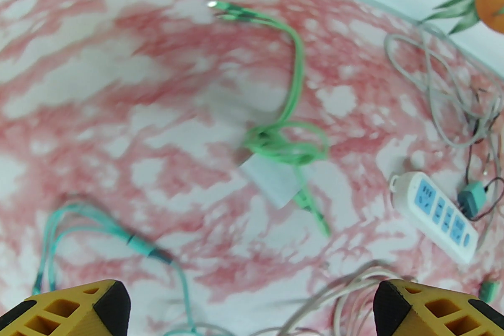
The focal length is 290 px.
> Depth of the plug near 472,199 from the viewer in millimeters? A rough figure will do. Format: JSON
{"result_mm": 307}
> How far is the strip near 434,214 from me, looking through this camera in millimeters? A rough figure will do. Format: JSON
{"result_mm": 278}
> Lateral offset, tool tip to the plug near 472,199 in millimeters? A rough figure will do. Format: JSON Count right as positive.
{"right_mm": 336}
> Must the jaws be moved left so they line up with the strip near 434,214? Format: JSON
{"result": false}
